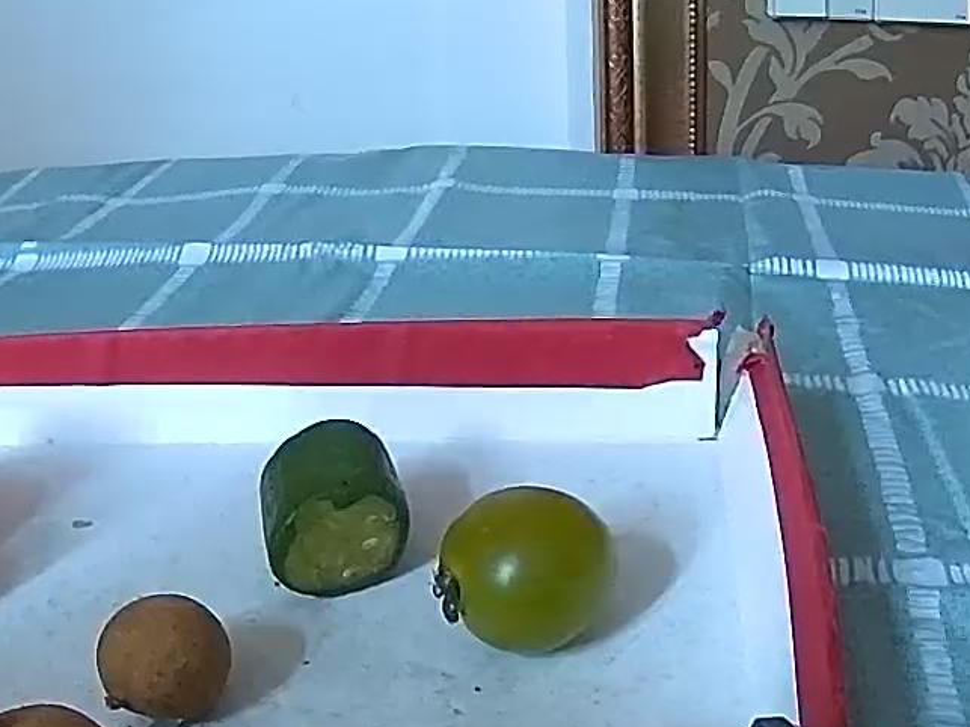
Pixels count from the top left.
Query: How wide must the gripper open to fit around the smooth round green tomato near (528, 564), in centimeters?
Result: 4 centimeters.
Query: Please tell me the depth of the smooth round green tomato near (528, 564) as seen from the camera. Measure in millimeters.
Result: 225 millimeters.
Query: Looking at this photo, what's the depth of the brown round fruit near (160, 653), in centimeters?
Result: 21 centimeters.
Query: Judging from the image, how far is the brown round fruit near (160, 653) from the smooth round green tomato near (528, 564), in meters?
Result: 0.08 meters.
